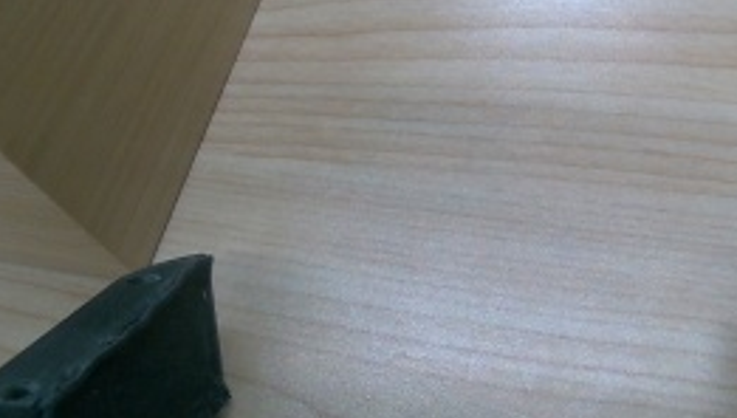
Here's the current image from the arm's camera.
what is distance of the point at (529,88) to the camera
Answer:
0.124 m
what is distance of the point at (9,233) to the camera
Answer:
0.104 m
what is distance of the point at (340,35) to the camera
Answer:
0.138 m
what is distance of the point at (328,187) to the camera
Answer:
0.118 m
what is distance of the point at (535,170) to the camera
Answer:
0.114 m
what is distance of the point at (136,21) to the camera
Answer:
0.105 m
